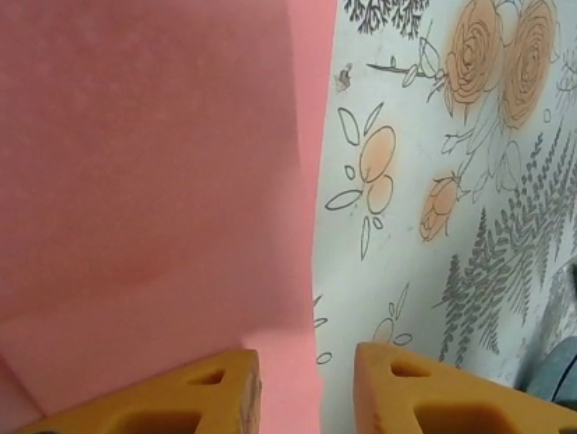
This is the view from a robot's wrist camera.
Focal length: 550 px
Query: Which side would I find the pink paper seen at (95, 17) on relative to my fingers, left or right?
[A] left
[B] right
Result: [A]
